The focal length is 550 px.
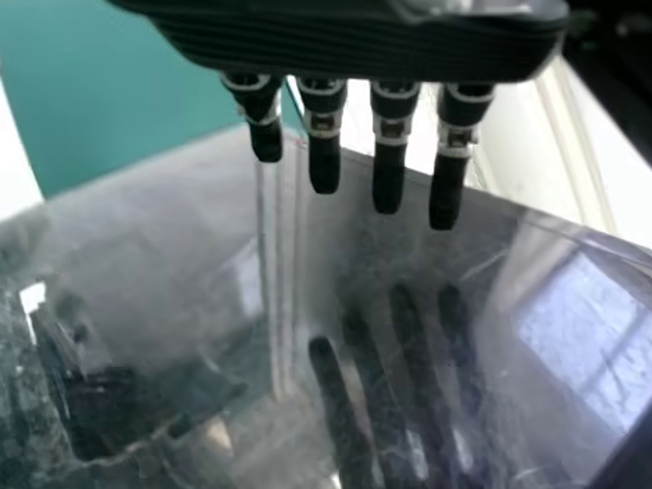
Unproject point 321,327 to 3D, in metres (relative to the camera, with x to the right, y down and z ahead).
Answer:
(-0.001, 0.027, 0.175)

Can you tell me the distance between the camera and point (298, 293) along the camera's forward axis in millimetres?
196

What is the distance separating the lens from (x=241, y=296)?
20.0 centimetres

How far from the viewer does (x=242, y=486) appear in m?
0.122

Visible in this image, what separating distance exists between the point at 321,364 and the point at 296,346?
13mm

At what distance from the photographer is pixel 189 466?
0.130m

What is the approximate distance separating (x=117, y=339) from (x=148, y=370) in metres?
0.026

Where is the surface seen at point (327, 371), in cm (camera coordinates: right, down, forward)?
(0.0, 3.7, 15.6)

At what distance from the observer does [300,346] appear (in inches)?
6.63

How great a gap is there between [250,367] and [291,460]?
0.040 m

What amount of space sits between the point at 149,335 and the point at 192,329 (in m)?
0.016

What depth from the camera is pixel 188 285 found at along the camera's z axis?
21.4 centimetres

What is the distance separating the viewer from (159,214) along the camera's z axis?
0.949 feet

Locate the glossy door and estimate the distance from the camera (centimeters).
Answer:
(230, 352), 17.1 centimeters

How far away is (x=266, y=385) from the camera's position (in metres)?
0.155
